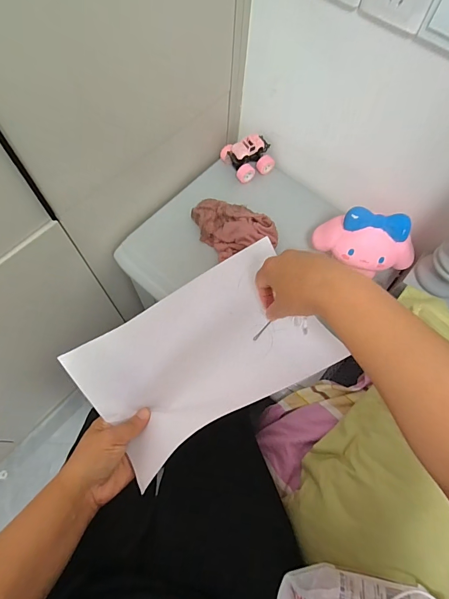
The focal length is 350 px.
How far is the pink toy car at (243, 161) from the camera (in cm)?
72.2
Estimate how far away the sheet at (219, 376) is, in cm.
42.9
